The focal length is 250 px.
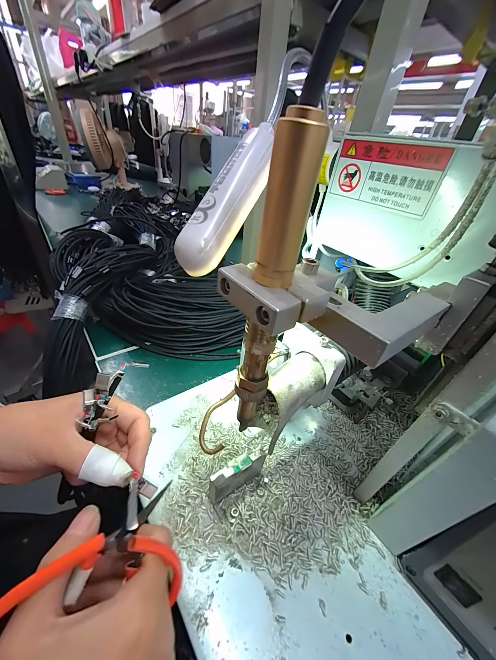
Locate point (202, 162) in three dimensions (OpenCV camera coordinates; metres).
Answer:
(-0.206, -0.753, 1.129)

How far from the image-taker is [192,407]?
0.942 feet

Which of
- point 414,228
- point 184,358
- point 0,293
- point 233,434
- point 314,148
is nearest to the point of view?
point 314,148

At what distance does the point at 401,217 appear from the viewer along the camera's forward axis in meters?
0.214

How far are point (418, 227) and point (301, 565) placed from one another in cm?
28.3

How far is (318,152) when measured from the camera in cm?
8.9

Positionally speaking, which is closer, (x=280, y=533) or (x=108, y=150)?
(x=280, y=533)

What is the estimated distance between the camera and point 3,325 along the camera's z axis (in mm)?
1484

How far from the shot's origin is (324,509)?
221 mm

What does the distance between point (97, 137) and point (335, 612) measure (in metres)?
1.754

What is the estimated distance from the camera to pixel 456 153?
0.174 m

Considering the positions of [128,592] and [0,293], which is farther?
[0,293]

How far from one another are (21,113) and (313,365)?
1.132m

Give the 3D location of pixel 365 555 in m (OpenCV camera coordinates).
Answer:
(0.093, 0.179, 0.199)

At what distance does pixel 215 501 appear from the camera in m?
0.214

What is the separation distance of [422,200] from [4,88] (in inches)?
43.05

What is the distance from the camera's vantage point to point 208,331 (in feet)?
1.279

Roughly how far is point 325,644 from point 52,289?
1163mm

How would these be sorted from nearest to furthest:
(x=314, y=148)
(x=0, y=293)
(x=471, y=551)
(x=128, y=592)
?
(x=314, y=148) → (x=128, y=592) → (x=471, y=551) → (x=0, y=293)

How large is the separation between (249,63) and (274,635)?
942 mm

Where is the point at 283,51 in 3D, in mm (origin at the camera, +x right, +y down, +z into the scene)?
(62, -479, 433)

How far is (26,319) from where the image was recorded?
5.098 ft

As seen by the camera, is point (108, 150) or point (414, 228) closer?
point (414, 228)
